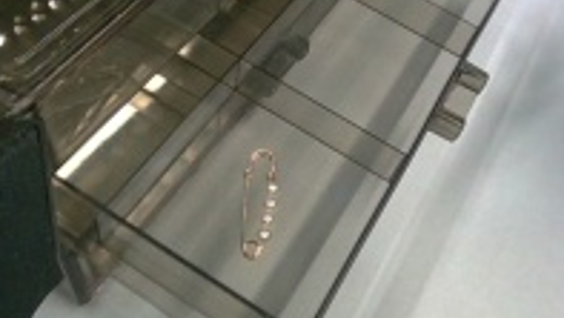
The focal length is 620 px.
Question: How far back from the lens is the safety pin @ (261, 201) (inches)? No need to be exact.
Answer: 10 in

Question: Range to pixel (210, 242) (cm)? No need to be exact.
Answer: 23 cm

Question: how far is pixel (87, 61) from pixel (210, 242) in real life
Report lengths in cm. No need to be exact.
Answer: 10 cm

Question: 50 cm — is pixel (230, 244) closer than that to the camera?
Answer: Yes

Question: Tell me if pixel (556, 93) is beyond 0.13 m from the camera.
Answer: Yes

